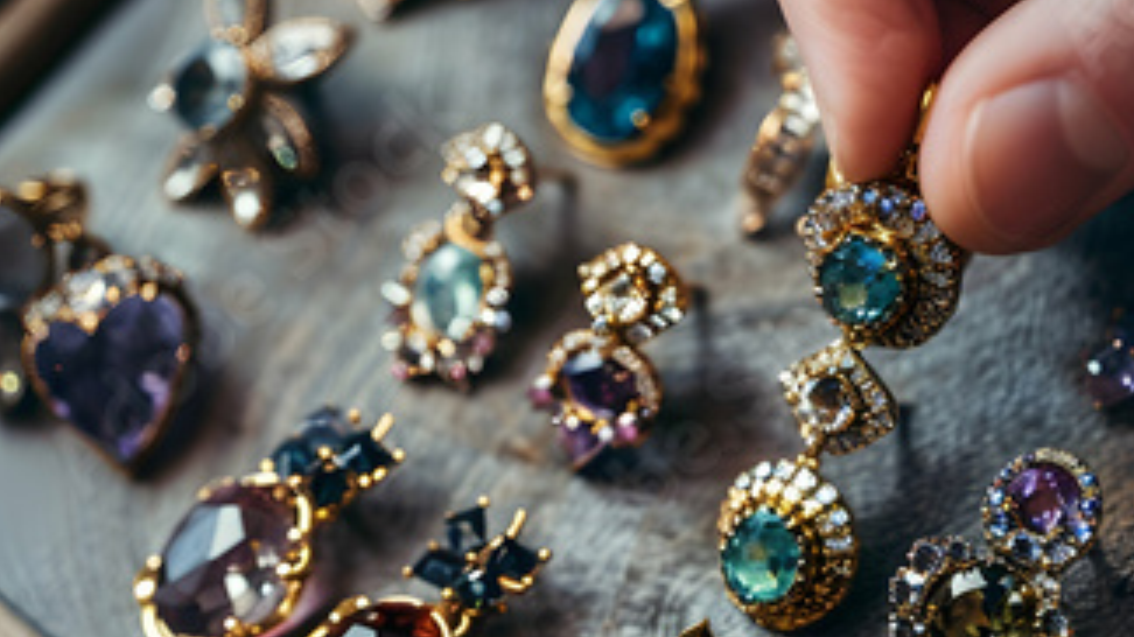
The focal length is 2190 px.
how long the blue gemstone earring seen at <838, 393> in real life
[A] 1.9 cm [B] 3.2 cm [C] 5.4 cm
C
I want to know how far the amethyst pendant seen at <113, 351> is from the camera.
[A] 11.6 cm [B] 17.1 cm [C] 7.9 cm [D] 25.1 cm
D
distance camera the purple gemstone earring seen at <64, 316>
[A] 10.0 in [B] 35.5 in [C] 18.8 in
A
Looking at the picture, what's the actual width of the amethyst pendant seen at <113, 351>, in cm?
1.9 cm
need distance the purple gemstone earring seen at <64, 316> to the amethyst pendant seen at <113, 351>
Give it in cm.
0.8 cm
